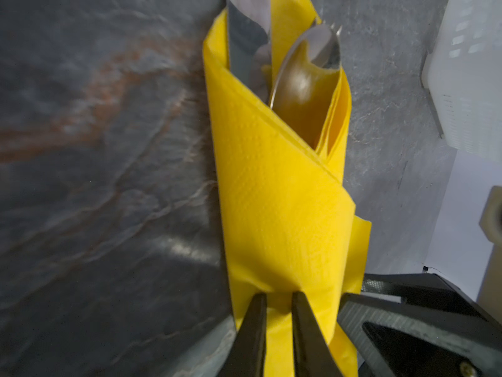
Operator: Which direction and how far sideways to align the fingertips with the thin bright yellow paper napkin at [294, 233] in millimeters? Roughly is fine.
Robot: right by 8
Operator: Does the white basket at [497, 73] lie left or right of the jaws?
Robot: right
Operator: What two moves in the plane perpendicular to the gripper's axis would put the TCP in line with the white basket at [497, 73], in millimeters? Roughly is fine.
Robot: right by 162 and up by 86
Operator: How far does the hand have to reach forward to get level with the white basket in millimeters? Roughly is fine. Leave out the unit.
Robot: 105
